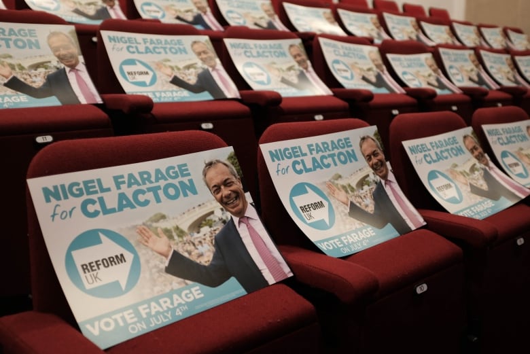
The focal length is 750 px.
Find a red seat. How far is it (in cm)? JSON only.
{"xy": [380, 263], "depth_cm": 178.0}
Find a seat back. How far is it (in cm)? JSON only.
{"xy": [87, 162], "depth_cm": 157.9}
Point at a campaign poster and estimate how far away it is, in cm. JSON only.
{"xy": [131, 235], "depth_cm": 156.2}
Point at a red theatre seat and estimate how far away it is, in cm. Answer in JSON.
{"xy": [177, 111], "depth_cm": 230.4}
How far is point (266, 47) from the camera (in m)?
2.976
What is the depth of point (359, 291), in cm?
155.6
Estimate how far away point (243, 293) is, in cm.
160.3
